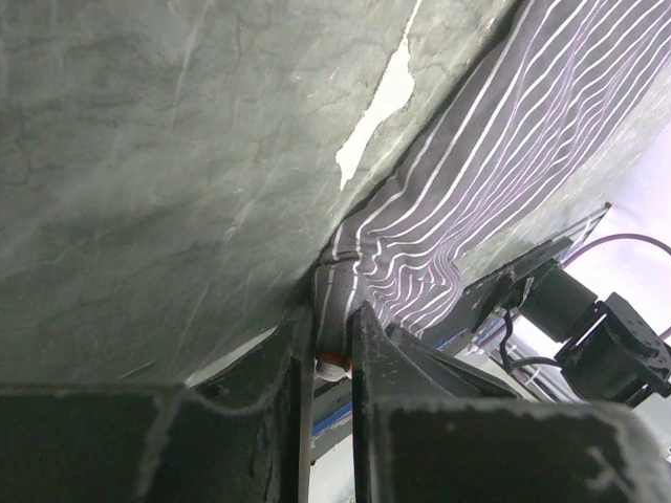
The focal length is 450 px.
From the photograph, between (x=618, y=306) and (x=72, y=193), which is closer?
(x=72, y=193)

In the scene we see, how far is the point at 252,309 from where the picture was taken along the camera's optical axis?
0.13 m

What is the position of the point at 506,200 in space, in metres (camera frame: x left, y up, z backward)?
(-0.066, 0.019, -0.170)

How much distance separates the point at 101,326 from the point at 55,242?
0.085ft

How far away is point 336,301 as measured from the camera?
5.35 inches

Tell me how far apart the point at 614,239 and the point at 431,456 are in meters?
0.74

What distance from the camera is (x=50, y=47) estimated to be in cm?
5.7

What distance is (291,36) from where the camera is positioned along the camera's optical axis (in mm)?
80

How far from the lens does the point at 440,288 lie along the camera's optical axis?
18.9cm

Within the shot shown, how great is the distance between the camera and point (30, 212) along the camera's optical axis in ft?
0.23

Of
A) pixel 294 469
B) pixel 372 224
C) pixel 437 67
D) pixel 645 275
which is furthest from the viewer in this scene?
pixel 645 275

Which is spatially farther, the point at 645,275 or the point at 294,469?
the point at 645,275

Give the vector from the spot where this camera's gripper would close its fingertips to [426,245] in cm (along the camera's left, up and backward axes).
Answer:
(-3.1, 2.0, -0.7)

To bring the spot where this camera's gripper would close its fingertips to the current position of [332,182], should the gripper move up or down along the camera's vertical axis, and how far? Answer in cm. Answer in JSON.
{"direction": "up", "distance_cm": 3.6}

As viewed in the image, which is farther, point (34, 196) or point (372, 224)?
point (372, 224)

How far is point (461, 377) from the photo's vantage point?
19.1 cm

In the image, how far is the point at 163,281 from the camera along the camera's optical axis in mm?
98

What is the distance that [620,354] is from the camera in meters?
0.38

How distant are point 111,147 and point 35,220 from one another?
0.052 feet

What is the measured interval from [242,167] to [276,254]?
3.4 centimetres

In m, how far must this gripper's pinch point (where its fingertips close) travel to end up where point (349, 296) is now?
0.01

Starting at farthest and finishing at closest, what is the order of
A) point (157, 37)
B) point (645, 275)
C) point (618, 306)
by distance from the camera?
point (645, 275) → point (618, 306) → point (157, 37)

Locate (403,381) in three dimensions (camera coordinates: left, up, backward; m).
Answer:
(-0.012, -0.023, -0.081)

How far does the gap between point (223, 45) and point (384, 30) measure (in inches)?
1.52

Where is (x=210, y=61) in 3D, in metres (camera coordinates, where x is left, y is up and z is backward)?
(0.020, 0.030, -0.073)

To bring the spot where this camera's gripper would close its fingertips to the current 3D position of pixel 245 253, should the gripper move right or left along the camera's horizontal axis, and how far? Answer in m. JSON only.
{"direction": "left", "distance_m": 0.023}

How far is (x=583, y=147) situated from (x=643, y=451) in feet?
0.58
